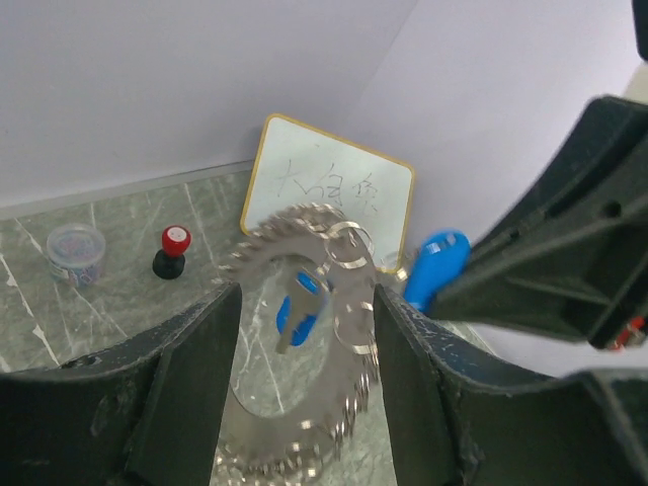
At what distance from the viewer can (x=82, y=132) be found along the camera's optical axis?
1.684 ft

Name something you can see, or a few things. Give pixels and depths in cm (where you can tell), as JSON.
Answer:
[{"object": "red-and-black knob", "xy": [170, 251], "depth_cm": 50.9}, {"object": "oval key", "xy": [435, 265], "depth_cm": 15.9}, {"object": "small clear cup", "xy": [76, 251]}, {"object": "blue-and-white key", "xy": [297, 309]}]

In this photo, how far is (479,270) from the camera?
16.5 centimetres

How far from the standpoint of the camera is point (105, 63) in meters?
0.462

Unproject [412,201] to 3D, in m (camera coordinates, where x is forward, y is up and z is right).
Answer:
(0.836, 0.092, 0.188)

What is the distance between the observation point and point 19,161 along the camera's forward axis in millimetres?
488

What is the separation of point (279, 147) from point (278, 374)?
35.8 cm

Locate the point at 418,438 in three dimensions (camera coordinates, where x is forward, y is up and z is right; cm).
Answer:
(8.1, -4.0, 2.0)

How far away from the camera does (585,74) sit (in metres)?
0.585

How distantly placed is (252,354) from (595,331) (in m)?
0.427

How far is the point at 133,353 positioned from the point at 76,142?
0.547 m

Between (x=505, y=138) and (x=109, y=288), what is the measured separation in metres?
0.660

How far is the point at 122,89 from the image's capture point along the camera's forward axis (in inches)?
19.81

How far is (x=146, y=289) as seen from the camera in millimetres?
521

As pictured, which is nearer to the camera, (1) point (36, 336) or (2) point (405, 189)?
(1) point (36, 336)

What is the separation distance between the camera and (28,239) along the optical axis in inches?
19.43

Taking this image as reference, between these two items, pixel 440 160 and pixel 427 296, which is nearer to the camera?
pixel 427 296

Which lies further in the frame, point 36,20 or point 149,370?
point 36,20
